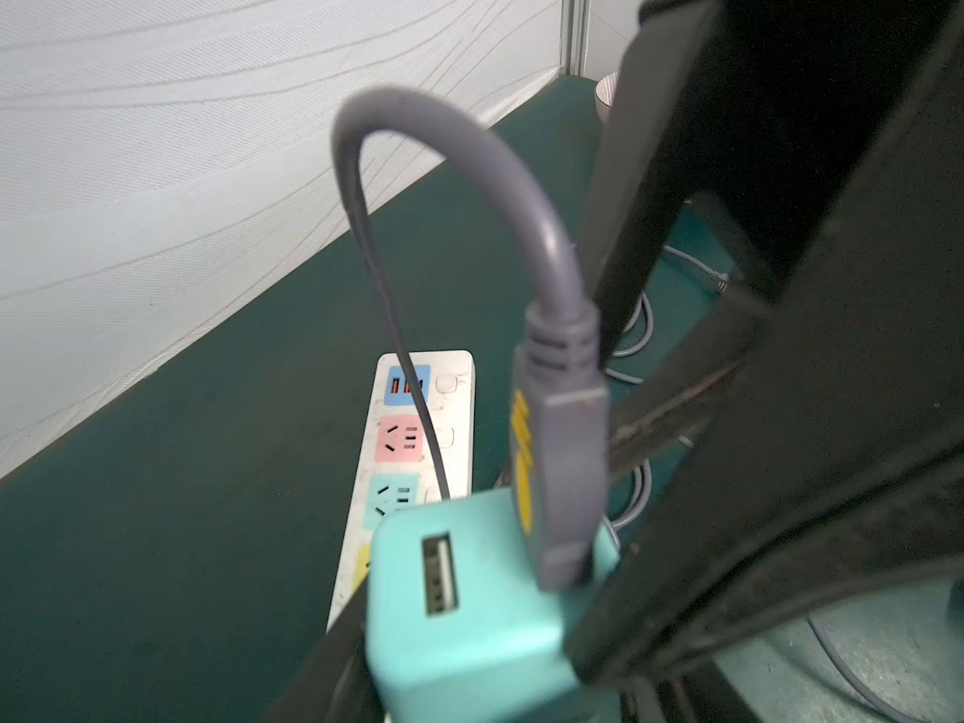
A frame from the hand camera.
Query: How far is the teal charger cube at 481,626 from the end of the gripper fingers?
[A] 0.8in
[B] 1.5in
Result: B
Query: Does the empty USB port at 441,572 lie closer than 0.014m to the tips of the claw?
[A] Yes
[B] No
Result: B
